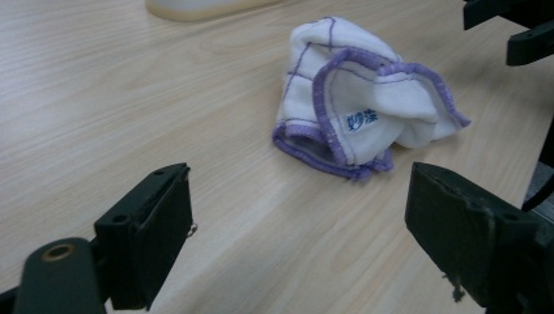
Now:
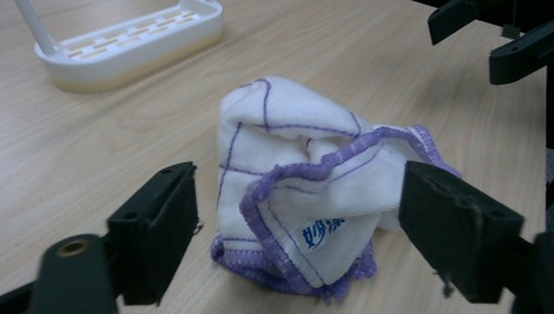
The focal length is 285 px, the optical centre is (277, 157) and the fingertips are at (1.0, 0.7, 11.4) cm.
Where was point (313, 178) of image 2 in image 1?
[367, 66]
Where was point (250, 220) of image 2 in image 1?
[316, 95]
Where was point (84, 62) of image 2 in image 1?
out of view
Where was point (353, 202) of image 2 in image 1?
[388, 101]
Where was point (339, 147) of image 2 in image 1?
[381, 68]
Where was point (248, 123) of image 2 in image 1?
[316, 43]
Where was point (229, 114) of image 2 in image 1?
[302, 35]
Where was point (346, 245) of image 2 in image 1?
[376, 137]
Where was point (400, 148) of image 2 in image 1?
[426, 87]
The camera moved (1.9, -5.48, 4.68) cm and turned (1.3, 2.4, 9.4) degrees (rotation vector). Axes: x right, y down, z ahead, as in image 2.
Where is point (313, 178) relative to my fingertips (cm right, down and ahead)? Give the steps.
In image 1: (367, 66)
Lens distortion: small
Corrected for the turn = (367, 66) rotated by (-1.3, -2.4, -9.4) degrees = (338, 62)
Shift in y = 62 - 178 = -116 px
Pixels from centre = 62 - 157 = -95 px
Depth = (focal length · move down - pixels from centre · move ahead) / shift = (285 · (-5.48) - (-95) · 4.68) / (-116) = (-1561.8 - (-444.6)) / (-116) = -1117.2 / (-116) = 9.6 cm
Right of the camera = (x - centre x) · depth / focal length = (313 - 277) · 9.6 / 285 = 1.2 cm
Down from the camera = (y - centre y) · depth / focal length = (178 - 157) · 9.6 / 285 = 0.7 cm
Offset = (right, down, depth) - fingertips = (1.2, 0.7, 9.6) - (1.0, 0.7, 11.4) = (0.2, 0.0, -1.8) cm
Between the fingers? yes
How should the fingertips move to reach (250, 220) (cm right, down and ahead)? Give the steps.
In image 1: (316, 95)
Lens distortion: small
Corrected for the turn = (316, 95) rotated by (-1.3, -2.4, -9.4) degrees = (294, 97)
Shift in y = 97 - 220 = -123 px
Pixels from centre = 97 - 157 = -60 px
Depth = (focal length · move down - pixels from centre · move ahead) / shift = (285 · (-5.48) - (-60) · 4.68) / (-123) = (-1561.8 - (-280.8)) / (-123) = -1281 / (-123) = 10.4 cm
Right of the camera = (x - centre x) · depth / focal length = (250 - 277) · 10.4 / 285 = -1.0 cm
Down from the camera = (y - centre y) · depth / focal length = (220 - 157) · 10.4 / 285 = 2.3 cm
Offset = (right, down, depth) - fingertips = (-1.0, 2.3, 10.4) - (1.0, 0.7, 11.4) = (-2.0, 1.6, -1.0) cm
Between the fingers? maybe
